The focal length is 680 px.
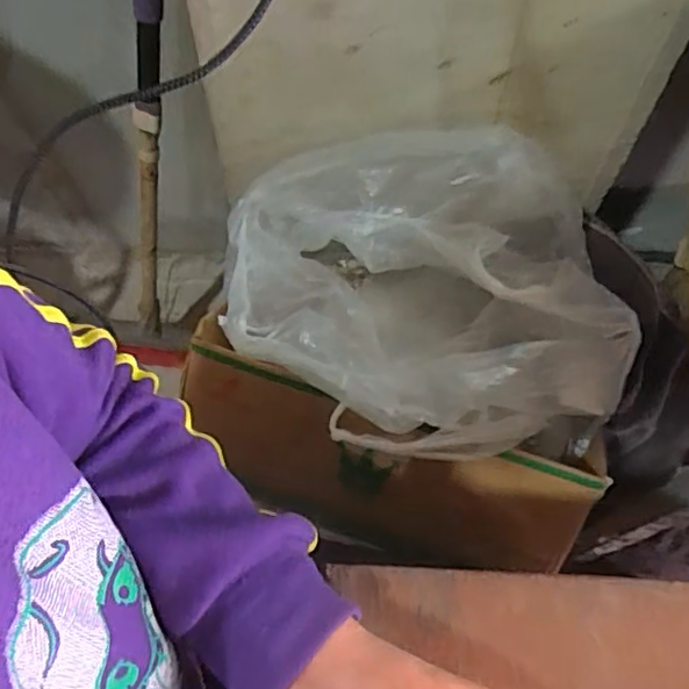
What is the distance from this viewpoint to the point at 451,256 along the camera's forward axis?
2.182 ft

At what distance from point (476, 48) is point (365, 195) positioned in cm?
16.9

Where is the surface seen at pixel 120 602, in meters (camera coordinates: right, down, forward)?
(-0.096, 0.110, 0.292)

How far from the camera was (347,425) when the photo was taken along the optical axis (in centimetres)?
61.7

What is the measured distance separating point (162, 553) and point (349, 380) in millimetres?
277

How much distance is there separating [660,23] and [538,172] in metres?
0.17

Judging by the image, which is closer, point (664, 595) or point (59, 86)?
point (664, 595)

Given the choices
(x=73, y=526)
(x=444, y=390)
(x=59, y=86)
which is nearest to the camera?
(x=73, y=526)

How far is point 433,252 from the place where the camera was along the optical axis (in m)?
0.67

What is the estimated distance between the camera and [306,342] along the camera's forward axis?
59.4 cm

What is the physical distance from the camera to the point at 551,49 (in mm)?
646

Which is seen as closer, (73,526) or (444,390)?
(73,526)

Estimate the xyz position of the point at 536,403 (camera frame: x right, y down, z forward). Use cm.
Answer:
(16.5, 5.1, 58.7)

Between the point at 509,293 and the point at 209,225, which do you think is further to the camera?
the point at 209,225

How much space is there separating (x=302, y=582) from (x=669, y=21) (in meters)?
0.60

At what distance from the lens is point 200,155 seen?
41.17 inches

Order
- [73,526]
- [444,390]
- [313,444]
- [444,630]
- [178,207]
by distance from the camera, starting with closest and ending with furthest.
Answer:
[73,526] < [444,630] < [444,390] < [313,444] < [178,207]

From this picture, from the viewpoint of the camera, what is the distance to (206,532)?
1.047 feet

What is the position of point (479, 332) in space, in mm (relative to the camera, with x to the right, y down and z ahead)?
(133, -11, 675)

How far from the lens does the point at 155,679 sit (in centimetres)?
30.3

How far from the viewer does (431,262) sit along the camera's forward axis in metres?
0.68

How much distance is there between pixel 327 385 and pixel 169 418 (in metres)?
0.23

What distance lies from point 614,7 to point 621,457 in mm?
512
